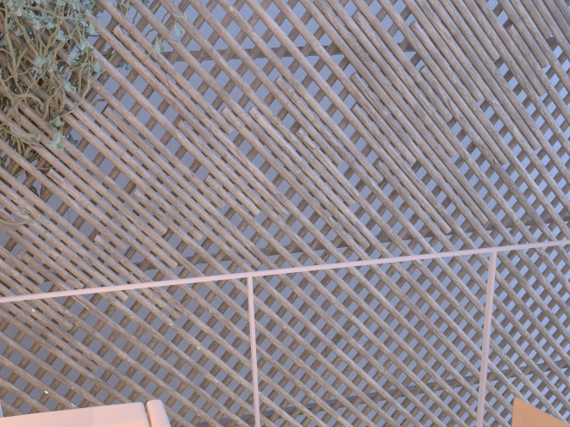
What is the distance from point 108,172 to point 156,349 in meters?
1.06

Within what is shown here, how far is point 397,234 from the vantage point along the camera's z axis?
346cm

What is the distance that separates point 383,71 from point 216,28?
738 mm

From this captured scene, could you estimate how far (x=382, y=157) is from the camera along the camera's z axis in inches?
134

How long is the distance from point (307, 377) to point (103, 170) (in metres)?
1.75

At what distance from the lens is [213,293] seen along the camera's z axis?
321 cm

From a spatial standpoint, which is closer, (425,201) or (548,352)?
(425,201)

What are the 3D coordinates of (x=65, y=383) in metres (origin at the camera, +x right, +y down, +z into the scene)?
(-0.93, 0.68, 2.92)

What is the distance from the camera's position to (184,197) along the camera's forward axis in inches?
121

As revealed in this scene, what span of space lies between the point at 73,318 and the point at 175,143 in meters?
1.67

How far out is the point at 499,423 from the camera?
12.4 ft

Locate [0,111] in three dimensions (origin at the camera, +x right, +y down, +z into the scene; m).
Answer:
(-1.04, -0.36, 2.81)

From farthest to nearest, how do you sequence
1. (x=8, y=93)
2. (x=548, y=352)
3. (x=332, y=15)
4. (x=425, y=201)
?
(x=548, y=352)
(x=425, y=201)
(x=332, y=15)
(x=8, y=93)

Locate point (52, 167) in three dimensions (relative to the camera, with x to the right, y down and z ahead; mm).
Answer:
(-898, -172, 2907)

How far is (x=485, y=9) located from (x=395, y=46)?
1.44ft

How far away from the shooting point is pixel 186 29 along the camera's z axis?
121 inches

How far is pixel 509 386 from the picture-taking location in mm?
3777

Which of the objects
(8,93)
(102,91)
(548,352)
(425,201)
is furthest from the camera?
(548,352)

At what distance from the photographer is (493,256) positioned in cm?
170

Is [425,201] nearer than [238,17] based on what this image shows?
No

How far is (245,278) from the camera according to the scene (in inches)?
128

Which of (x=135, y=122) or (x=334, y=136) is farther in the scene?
(x=334, y=136)

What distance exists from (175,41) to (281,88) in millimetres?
500
